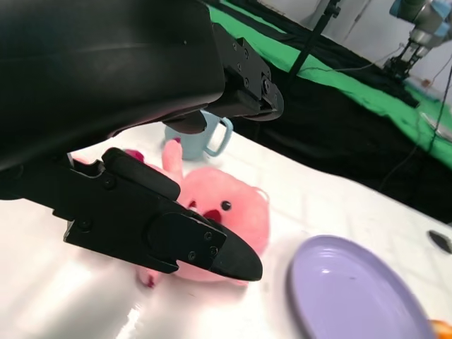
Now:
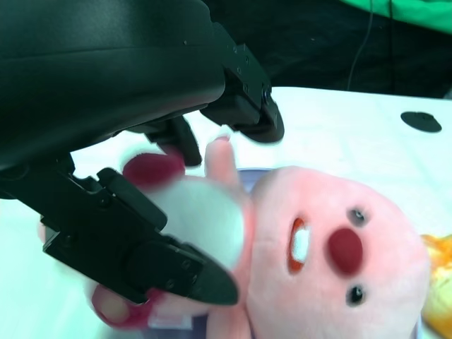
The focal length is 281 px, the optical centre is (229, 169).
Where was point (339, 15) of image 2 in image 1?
[393, 135]
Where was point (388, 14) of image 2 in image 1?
[427, 149]
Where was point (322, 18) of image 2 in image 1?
[380, 132]
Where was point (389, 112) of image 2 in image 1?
[418, 226]
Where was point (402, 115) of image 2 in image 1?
[428, 231]
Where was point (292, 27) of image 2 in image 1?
[355, 130]
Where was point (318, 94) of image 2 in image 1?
[372, 194]
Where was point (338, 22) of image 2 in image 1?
[390, 140]
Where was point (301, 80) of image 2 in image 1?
[346, 169]
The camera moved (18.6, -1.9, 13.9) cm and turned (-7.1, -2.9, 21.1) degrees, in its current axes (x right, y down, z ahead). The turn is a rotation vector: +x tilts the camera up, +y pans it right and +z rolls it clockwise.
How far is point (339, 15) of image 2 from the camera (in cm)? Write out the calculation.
Same point in image 1: (393, 135)
Lens distortion: small
Without the rotation = (393, 135) rotated by (7.1, 2.9, -21.1) degrees = (387, 34)
Shift in x = 387 − 339 = 48 px
Pixels from centre = 387 − 229 = 158 px
Depth = (focal length × move right − pixels from centre × move ahead) / shift = (281 × 18.6 − 158 × 13.9) / 48 = (5226.6 − 2196.2) / 48 = 3030.4 / 48 = 63.1 cm
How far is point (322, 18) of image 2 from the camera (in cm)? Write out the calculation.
Same point in image 1: (380, 132)
Lens distortion: small
Without the rotation = (380, 132) rotated by (7.1, 2.9, -21.1) degrees = (373, 36)
Shift in x = 373 − 322 = 51 px
Pixels from centre = 373 − 229 = 144 px
Depth = (focal length × move right − pixels from centre × move ahead) / shift = (281 × 18.6 − 144 × 13.9) / 51 = (5226.6 − 2001.6) / 51 = 3225 / 51 = 63.2 cm
